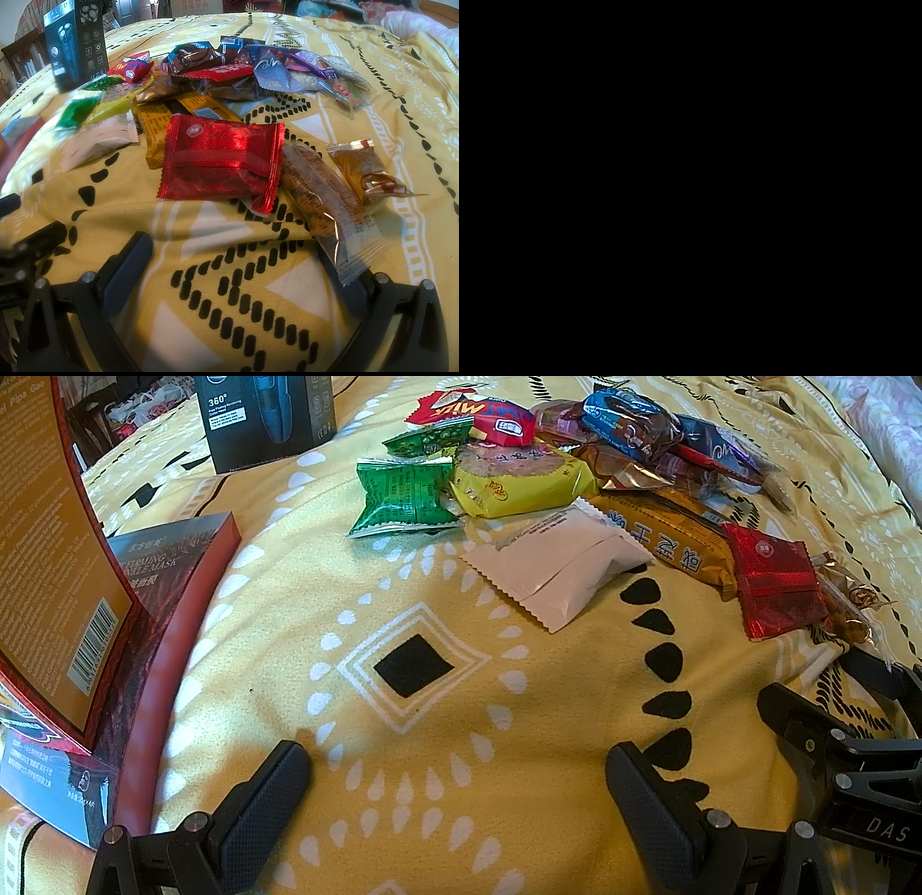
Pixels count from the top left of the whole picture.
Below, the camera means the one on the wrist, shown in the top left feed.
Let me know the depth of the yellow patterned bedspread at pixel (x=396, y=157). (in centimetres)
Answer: 13.3
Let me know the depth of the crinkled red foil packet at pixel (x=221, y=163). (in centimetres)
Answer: 10.8
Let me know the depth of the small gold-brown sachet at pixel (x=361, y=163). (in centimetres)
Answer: 11.3
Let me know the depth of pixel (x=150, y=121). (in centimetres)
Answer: 14.2
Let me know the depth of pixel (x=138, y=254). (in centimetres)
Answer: 8.6
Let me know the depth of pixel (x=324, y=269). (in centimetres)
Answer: 8.6
